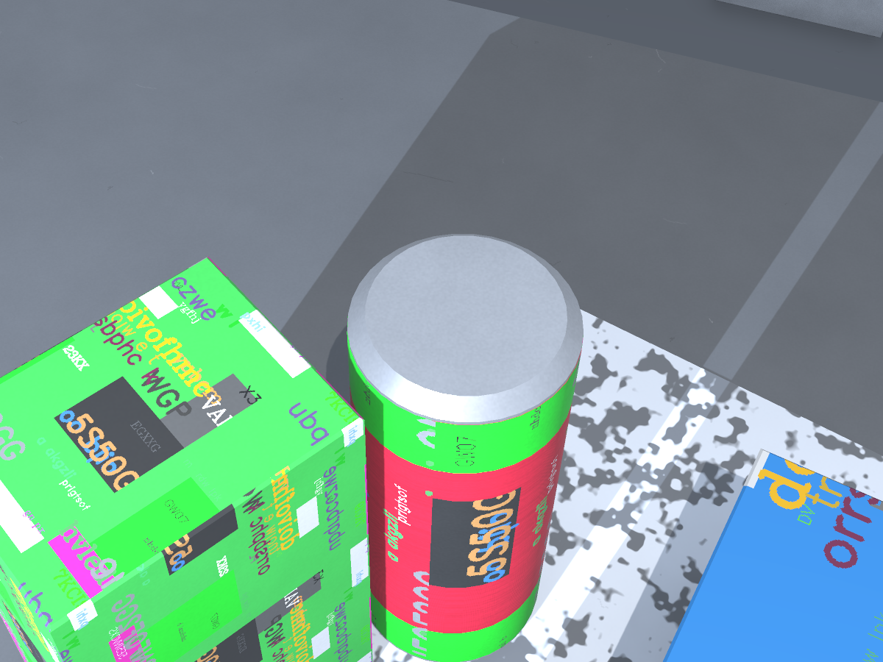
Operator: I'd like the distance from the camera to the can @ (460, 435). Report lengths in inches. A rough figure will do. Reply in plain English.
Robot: Roughly 12 in.
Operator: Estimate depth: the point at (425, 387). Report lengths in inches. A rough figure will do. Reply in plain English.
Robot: Maybe 12 in.
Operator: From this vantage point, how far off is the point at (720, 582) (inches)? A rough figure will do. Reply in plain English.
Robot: It's roughly 13 in from the lens.
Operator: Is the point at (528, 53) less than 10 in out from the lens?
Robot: Nope
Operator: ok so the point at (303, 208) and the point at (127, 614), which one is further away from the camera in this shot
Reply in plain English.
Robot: The point at (303, 208) is farther.
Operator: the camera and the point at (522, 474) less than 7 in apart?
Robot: Nope
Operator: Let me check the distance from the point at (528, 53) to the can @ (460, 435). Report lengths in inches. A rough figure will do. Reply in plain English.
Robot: Around 11 in, point to point.
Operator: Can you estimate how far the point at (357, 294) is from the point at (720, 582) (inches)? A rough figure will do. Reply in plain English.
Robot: The distance is about 4 in.
